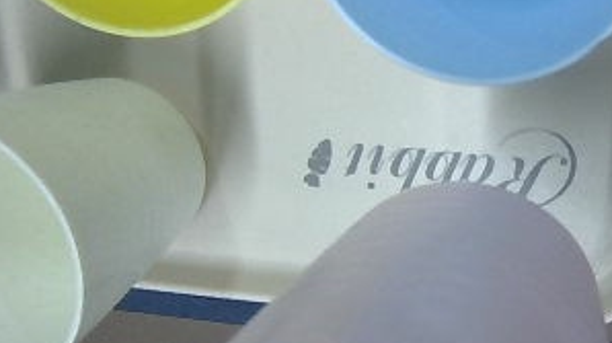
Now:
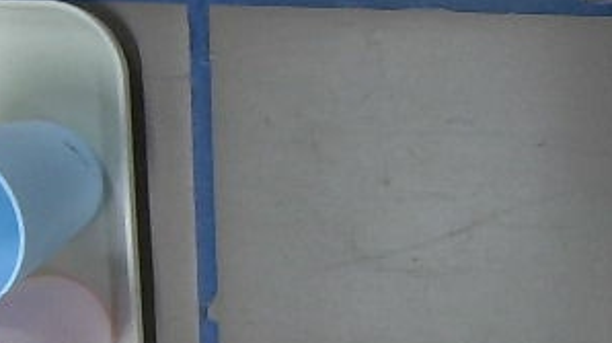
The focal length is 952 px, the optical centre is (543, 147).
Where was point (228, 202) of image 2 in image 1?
out of view
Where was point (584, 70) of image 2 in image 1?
out of view
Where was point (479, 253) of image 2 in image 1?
out of view
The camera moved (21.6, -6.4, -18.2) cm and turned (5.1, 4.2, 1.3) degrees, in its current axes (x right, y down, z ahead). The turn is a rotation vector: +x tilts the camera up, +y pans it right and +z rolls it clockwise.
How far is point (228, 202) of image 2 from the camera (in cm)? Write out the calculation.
In image 1: out of view, so can't triangulate
Estimated depth ≈ 46.2 cm
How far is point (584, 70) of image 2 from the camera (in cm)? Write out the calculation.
In image 1: out of view, so can't triangulate
Estimated depth ≈ 43.7 cm
